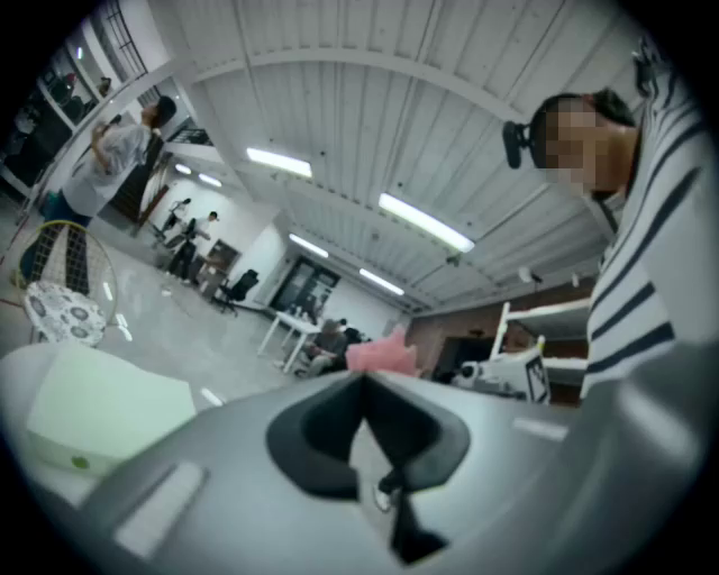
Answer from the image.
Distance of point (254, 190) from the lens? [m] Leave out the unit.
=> 3.49
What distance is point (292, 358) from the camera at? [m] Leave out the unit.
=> 2.20
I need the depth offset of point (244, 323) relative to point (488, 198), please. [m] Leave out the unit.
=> 1.65
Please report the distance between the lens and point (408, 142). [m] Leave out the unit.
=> 1.38
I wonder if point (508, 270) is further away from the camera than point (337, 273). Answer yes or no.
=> No
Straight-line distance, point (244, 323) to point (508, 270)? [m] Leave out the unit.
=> 4.94
